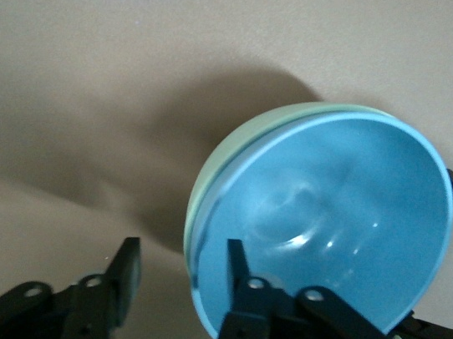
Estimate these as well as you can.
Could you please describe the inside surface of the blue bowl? The inside looks smooth and glossy, with a few bright reflections.
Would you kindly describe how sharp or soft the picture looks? The picture looks somewhat soft and slightly blurry.
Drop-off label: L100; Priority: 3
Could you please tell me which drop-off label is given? The label is L100.
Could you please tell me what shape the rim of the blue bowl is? The rim of the blue bowl is round.
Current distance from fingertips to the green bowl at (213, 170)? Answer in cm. Distance is 5.8 centimeters.
